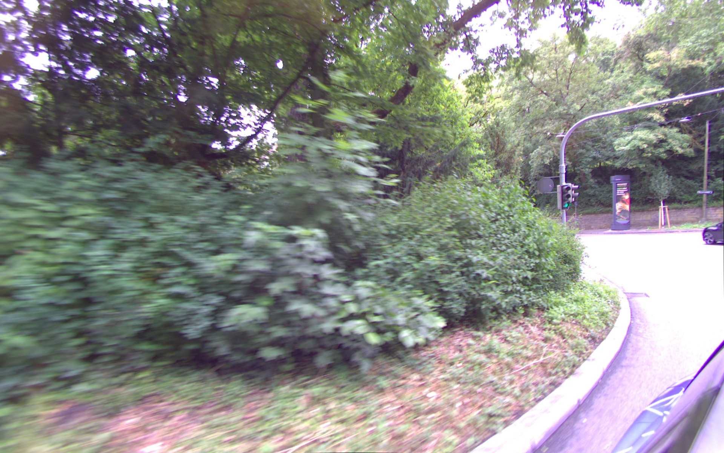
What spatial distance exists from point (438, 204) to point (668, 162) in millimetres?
42602

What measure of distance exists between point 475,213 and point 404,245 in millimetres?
1830

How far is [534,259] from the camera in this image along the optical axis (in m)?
5.87

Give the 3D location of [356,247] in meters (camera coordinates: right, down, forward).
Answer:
(-0.01, 0.26, 4.04)

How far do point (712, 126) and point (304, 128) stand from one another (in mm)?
48875

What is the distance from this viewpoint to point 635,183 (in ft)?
121

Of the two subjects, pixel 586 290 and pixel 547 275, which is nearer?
pixel 547 275

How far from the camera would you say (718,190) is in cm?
3275

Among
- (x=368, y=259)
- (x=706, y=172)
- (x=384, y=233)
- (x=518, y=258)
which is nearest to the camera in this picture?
(x=368, y=259)

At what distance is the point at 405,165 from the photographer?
36.4 ft

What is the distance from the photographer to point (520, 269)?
5100 millimetres

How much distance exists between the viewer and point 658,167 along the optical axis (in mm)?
33233

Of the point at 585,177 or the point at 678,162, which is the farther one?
the point at 585,177

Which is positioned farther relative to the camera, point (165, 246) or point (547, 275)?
point (547, 275)

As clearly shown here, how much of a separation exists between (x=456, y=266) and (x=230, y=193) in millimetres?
2818

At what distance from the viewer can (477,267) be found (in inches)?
187

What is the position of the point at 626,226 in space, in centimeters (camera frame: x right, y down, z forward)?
(2370, 40, 3292)

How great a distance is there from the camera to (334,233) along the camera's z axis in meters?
3.44

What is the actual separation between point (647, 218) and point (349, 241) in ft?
137

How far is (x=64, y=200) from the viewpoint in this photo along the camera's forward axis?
264 cm

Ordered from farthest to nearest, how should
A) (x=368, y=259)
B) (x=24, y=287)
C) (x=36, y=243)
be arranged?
1. (x=368, y=259)
2. (x=36, y=243)
3. (x=24, y=287)

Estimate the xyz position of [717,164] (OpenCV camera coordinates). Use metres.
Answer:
(32.70, -5.03, 33.94)

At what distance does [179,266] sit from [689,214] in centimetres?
4364
